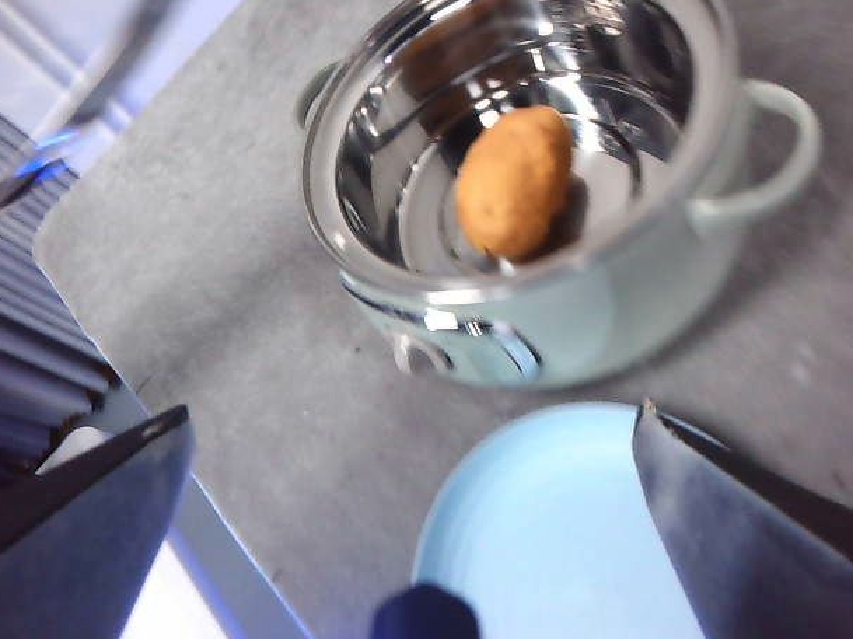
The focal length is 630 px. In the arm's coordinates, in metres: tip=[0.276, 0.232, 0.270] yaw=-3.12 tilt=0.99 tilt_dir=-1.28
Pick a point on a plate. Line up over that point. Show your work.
Plate: pixel (539, 534)
Spot straight below the gripper: (589, 594)
Offset right in the image ≈ -0.022 m
Offset up in the image ≈ 0.031 m
Image right, in the arm's axes = (cos(yaw), sin(yaw)) = (cos(-3.12), sin(-3.12)) = (-1.000, -0.022)
Image up, in the arm's axes = (-sin(yaw), cos(yaw)) = (0.022, -1.000)
Move = offset right × image right + offset up × image up = -0.022 × (-1.000, -0.022) + 0.031 × (0.022, -1.000) = (0.023, -0.031) m
Target = tip + move = (0.276, 0.232) + (0.023, -0.031) = (0.299, 0.201) m
Length of the move = √(0.023² + (-0.031)²) = 0.039 m
Lined up before the move (within 0.02 m)? 0.039 ≥ 0.02, so no
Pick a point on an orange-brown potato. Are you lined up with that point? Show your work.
Orange-brown potato: pixel (511, 184)
Spot straight below the gripper: (589, 594)
Offset right in the image ≈ -0.001 m
Offset up in the image ≈ 0.196 m
Image right, in the arm's axes = (cos(yaw), sin(yaw)) = (cos(-3.12), sin(-3.12)) = (-1.000, -0.022)
Image up, in the arm's axes = (-sin(yaw), cos(yaw)) = (0.022, -1.000)
Move = offset right × image right + offset up × image up = -0.001 × (-1.000, -0.022) + 0.196 × (0.022, -1.000) = (0.005, -0.196) m
Target = tip + move = (0.276, 0.232) + (0.005, -0.196) = (0.281, 0.036) m
Length of the move = √(0.005² + (-0.196)²) = 0.196 m
Lined up (within 0.02 m)? 0.196 ≥ 0.02, so no
